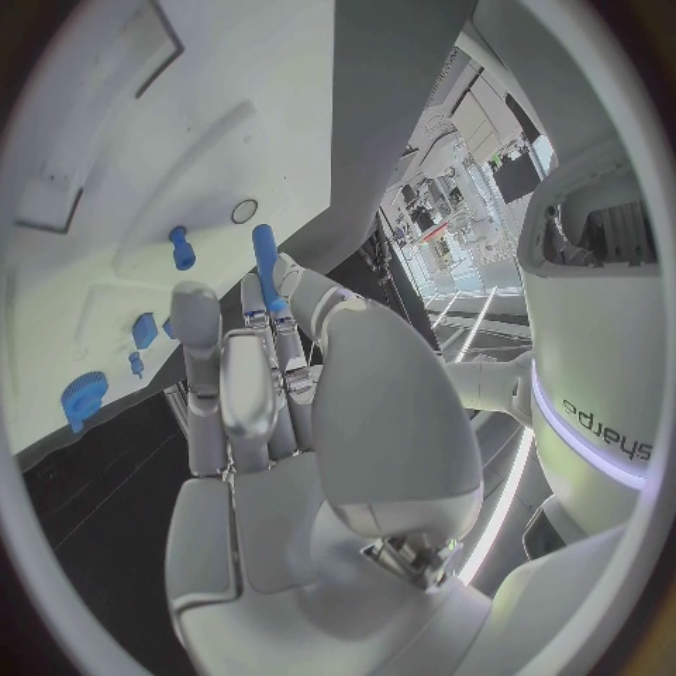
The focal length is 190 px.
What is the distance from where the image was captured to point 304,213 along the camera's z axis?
0.654ft

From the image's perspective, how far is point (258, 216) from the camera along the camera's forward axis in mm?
145

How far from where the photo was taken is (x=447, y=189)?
2417 millimetres

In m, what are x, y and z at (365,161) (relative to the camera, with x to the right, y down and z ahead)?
(0.039, -0.160, 0.179)

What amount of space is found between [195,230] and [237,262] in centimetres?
8.0

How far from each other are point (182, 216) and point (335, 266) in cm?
61.3

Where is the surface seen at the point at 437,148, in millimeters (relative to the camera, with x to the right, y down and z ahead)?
(1364, -1945, 1758)

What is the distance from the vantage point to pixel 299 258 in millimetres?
322

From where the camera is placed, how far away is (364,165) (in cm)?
18.5

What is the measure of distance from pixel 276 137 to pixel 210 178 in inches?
1.78

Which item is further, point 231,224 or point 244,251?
point 244,251

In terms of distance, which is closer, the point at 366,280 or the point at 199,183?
the point at 199,183

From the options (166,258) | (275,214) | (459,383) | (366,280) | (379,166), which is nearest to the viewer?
(166,258)

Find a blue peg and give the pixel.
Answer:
(265, 268)

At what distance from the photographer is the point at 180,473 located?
615 millimetres

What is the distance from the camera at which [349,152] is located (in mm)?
151

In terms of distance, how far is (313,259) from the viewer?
38.7cm
